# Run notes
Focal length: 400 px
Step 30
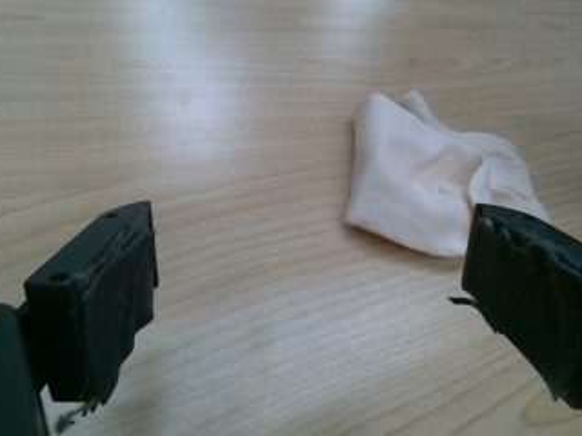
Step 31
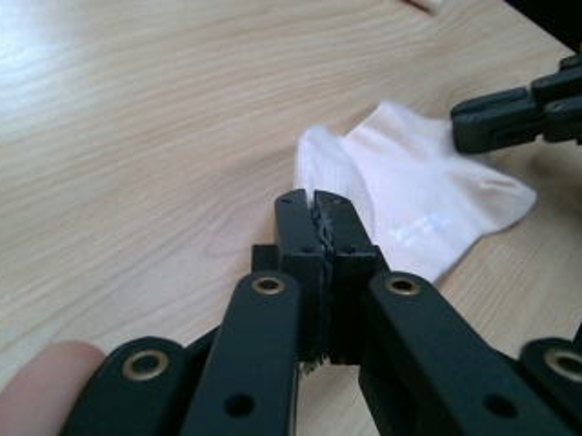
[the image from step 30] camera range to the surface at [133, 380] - 4.5 inches
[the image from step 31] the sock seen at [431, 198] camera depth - 8.0 inches
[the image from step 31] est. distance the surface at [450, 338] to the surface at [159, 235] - 4.4 inches
